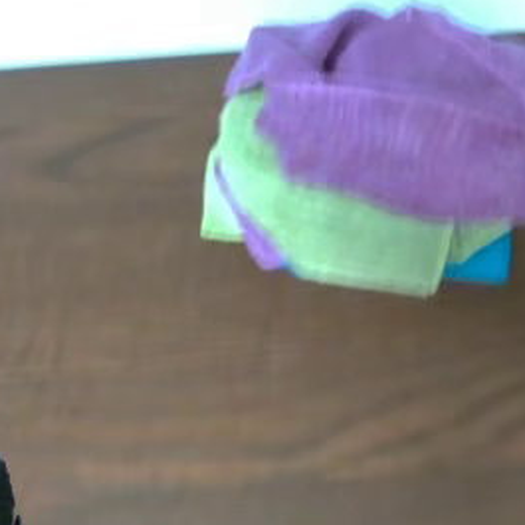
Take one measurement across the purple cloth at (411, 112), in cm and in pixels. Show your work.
True size ~ 10.6 cm
Opposite edges: (382, 207), (441, 16)
Size in the image = sqrt((441 - 382)**2 + (207 - 16)**2) = 200 px
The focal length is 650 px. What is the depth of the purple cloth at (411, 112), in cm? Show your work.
Distance = focal length * true size / size in the image = 650 * 10.6 / 200 = 34.5 cm
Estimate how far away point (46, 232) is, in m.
0.462
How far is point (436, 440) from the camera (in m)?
0.400
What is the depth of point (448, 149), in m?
0.335
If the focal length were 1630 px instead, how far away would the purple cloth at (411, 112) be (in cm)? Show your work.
Distance = focal length * true size / size in the image = 1630 * 10.6 / 200 = 86.4 cm
